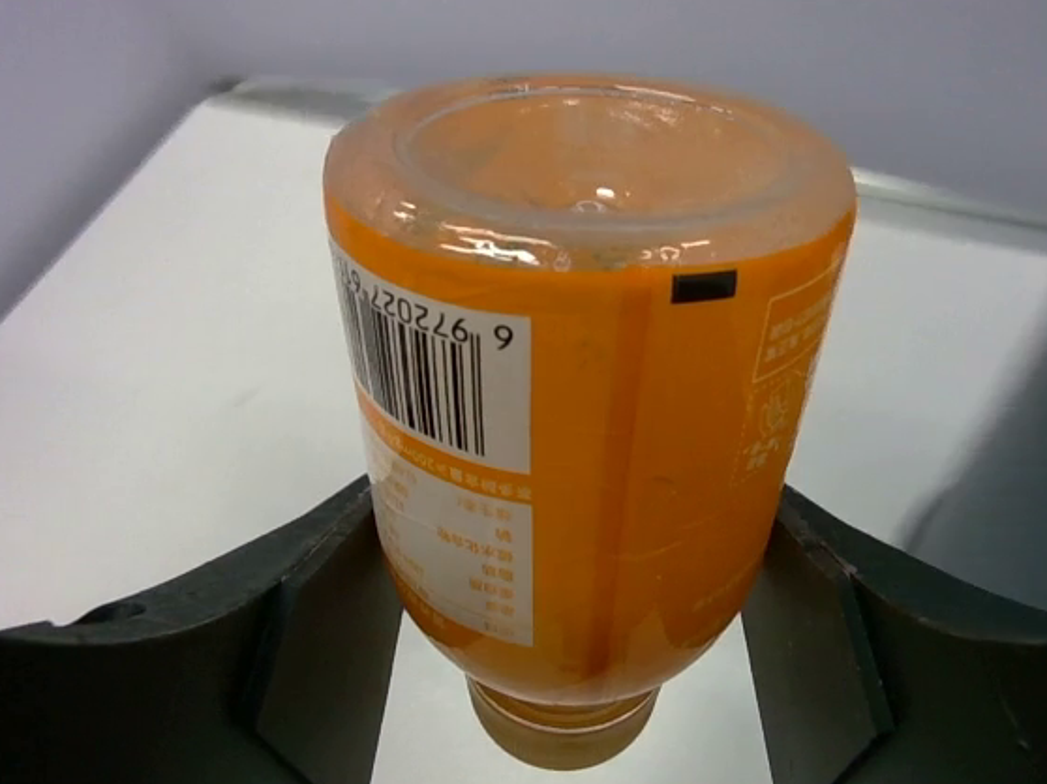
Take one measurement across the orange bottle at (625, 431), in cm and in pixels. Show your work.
True span ≈ 8.4 cm
Endpoints: (571, 77), (664, 681)
Apparent span = √((664 - 571)² + (681 - 77)²) = 611 px
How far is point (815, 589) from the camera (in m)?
0.09
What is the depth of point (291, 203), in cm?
65.6
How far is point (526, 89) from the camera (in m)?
0.10
